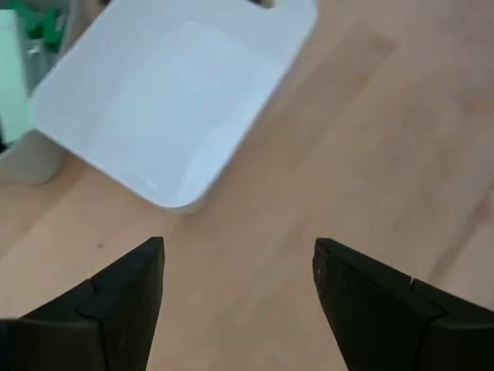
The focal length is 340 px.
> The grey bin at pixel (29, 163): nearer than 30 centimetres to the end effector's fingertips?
Yep.
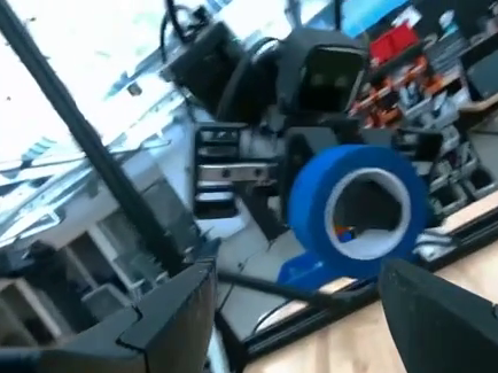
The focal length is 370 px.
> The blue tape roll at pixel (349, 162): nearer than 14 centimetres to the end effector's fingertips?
Yep.
